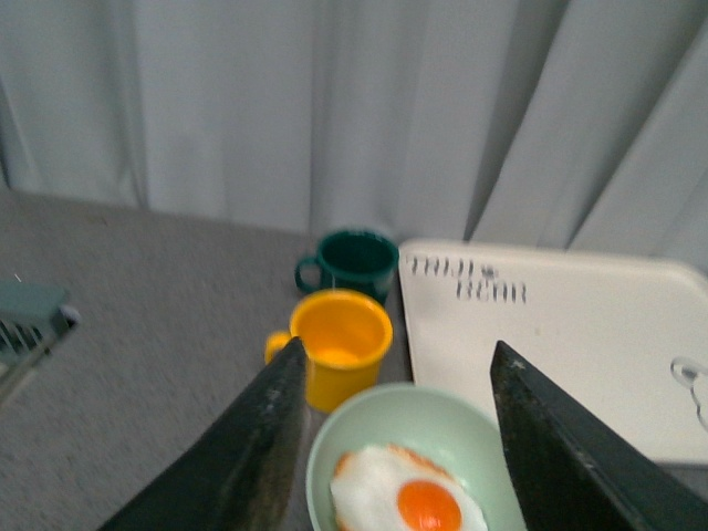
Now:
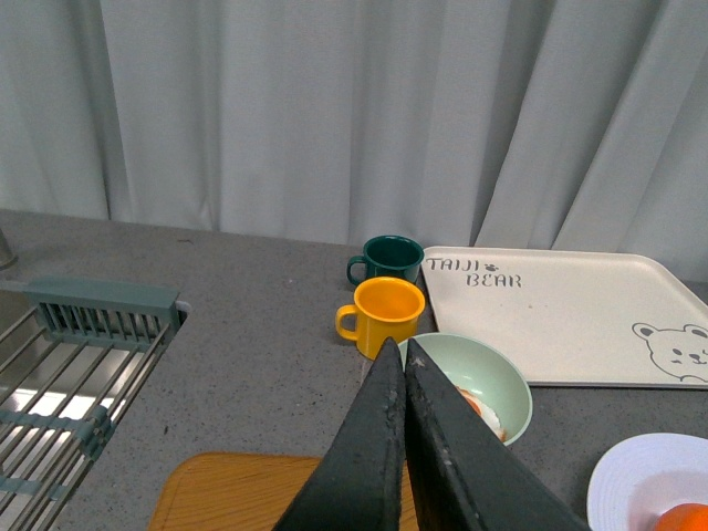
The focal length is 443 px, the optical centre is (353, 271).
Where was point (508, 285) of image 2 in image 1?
[509, 299]
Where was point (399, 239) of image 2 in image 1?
[368, 236]
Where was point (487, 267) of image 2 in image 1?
[484, 271]
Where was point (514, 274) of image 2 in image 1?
[519, 283]
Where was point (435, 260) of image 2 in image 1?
[417, 259]
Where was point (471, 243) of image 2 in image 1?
[465, 240]
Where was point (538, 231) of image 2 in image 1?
[551, 228]
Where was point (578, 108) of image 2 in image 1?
[623, 65]
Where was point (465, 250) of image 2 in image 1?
[457, 249]
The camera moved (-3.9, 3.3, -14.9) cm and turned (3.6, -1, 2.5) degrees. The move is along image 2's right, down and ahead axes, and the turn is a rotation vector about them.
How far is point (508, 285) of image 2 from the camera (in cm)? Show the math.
In image 1: (509, 299)
Lens distortion: small
With the camera's turn undone = (509, 299) rotated by (-3.6, 1, -2.5) degrees = (520, 320)
Disparity in y = 320 - 285 = 35 px
Pixels from centre = 320 - 271 = 49 px
Depth = (focal length * move down - pixels from centre * move ahead) / disparity = (443 * 3.3 - 49 * (-14.9)) / 35 = (1461.9 - (-730.1)) / 35 = 2192 / 35 = 62.6 cm
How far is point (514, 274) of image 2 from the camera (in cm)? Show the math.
In image 1: (519, 283)
Lens distortion: small
With the camera's turn undone = (519, 283) rotated by (-3.6, 1, -2.5) degrees = (529, 304)
Disparity in y = 304 - 274 = 30 px
Pixels from centre = 304 - 271 = 33 px
Depth = (focal length * move down - pixels from centre * move ahead) / disparity = (443 * 3.3 - 33 * (-14.9)) / 30 = (1461.9 - (-491.7)) / 30 = 1953.6 / 30 = 65.1 cm
